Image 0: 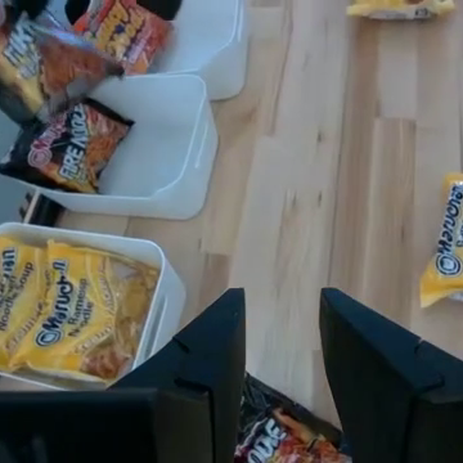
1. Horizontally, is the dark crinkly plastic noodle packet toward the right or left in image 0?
left
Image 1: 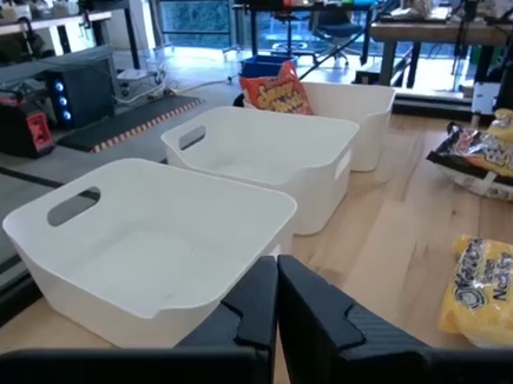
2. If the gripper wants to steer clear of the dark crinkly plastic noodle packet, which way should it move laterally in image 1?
left
